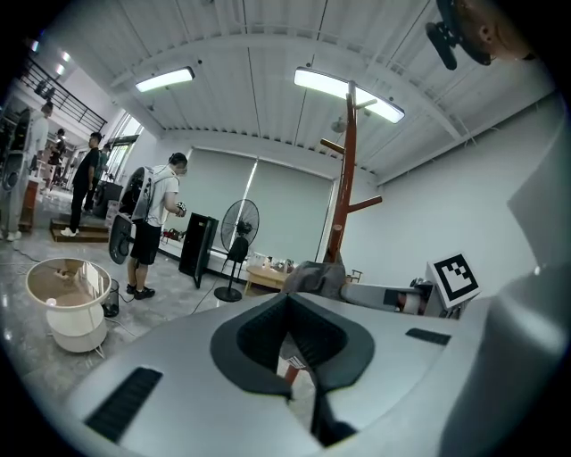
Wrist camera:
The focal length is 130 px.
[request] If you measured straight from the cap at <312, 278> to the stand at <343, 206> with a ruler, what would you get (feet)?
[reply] 0.6 feet
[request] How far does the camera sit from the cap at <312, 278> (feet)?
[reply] 0.7 feet
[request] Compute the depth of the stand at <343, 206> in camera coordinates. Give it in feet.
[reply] 1.0 feet
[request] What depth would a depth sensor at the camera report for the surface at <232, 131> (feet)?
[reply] 7.8 feet
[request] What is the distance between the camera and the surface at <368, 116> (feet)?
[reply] 4.4 feet
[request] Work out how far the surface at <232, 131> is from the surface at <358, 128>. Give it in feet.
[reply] 7.9 feet
